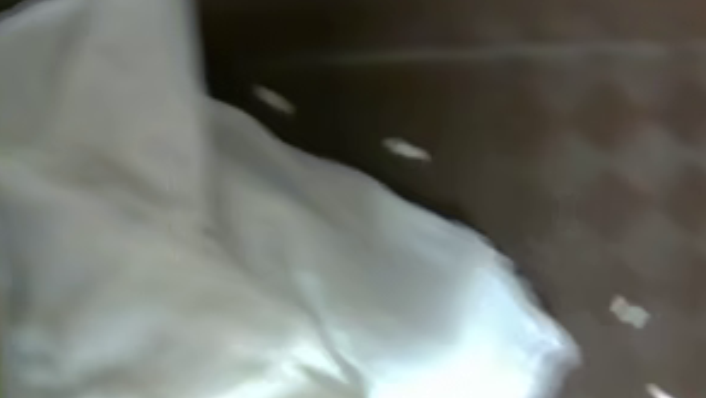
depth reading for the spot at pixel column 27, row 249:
0.12 m
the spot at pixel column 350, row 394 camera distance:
0.13 m
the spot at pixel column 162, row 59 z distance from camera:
0.13 m
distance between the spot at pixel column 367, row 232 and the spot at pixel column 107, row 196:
0.05 m
